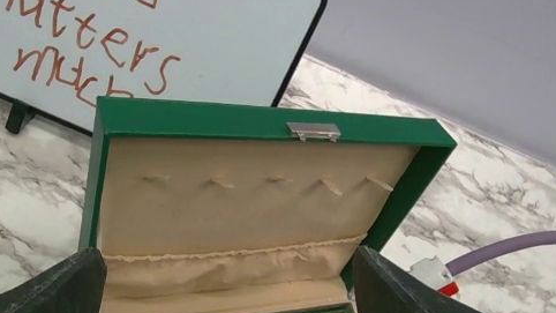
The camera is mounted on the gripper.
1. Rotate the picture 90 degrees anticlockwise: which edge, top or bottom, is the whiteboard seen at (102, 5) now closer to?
bottom
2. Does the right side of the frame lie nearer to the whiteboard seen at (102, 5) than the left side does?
no
